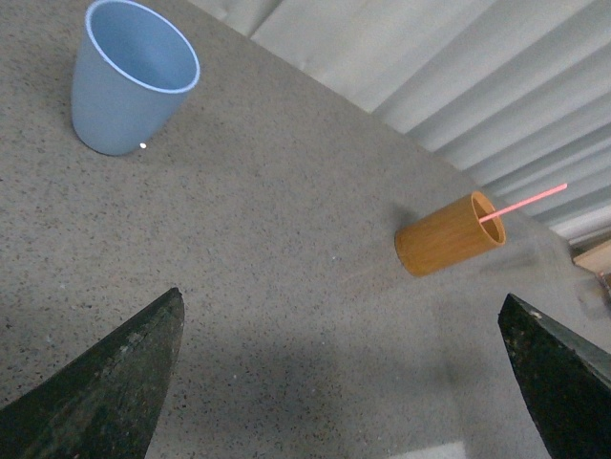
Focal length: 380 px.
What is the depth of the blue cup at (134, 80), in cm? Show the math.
Physical span: about 7.9 cm
Endpoints: (74, 69), (187, 91)
Span in the image = sqrt((187 - 74)^2 + (91 - 69)^2) = 115 px
Depth = focal length * physical span / span in the image = 380 * 7.9 / 115 = 26.1 cm
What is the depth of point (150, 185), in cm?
33.9
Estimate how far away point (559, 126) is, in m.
0.753
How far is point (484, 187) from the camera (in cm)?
91.2
